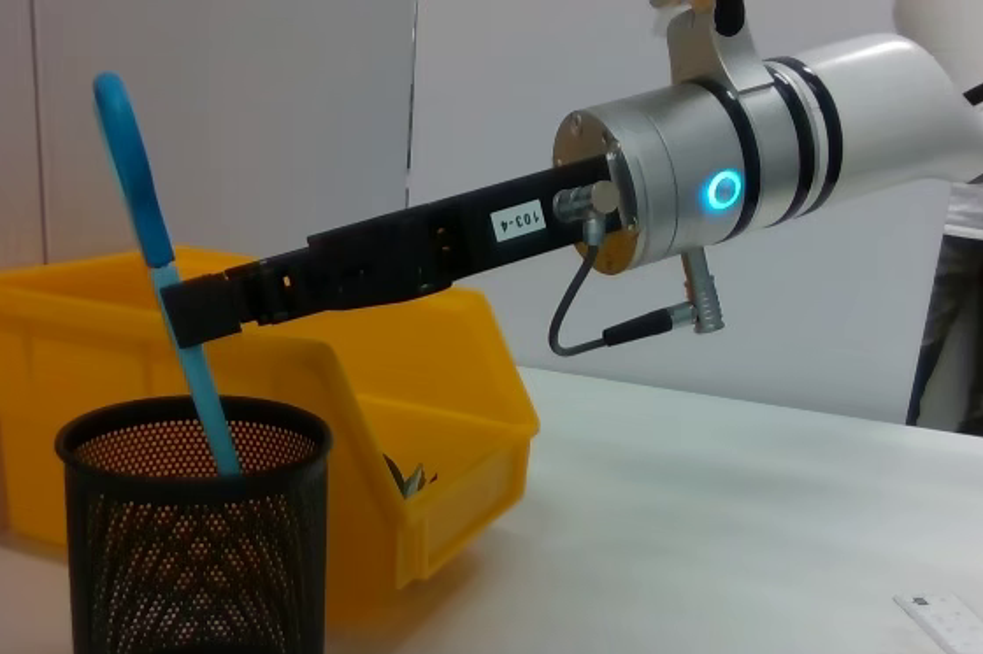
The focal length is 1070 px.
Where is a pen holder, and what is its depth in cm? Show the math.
Location: (193, 597)
Edges: (71, 595), (323, 595)
Size in pixels = 323 − 71 = 252 px
Real size ≈ 7.5 cm
Depth = focal length × real size / size in pixels = 1070 × 7.5 / 252 = 31.8 cm
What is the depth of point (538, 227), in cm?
32.7
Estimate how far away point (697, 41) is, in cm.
33.9
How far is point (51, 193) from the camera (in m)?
0.495
